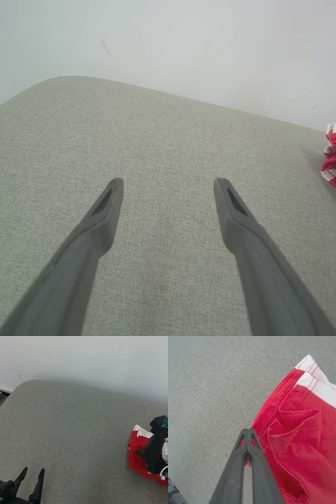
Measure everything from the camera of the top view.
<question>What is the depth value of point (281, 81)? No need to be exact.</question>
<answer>56 centimetres</answer>
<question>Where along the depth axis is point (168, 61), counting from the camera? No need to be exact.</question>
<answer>56 centimetres</answer>
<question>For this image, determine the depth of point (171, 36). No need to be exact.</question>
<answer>53 centimetres</answer>
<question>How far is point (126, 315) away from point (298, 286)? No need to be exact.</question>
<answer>14 centimetres</answer>
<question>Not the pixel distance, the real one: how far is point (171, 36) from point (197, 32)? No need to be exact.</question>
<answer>6 centimetres</answer>
